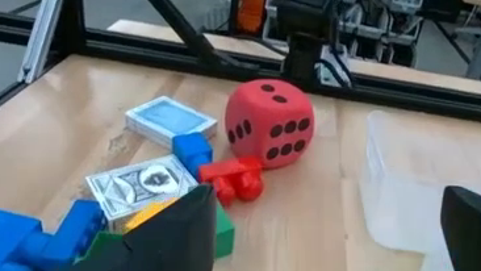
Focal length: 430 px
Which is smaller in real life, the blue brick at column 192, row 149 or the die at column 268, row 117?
the blue brick
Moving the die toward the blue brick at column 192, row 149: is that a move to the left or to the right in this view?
left
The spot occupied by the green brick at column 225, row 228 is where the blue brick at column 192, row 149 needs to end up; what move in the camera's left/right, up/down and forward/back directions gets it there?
right: 1.9 inches; down: 2.5 inches; back: 3.4 inches
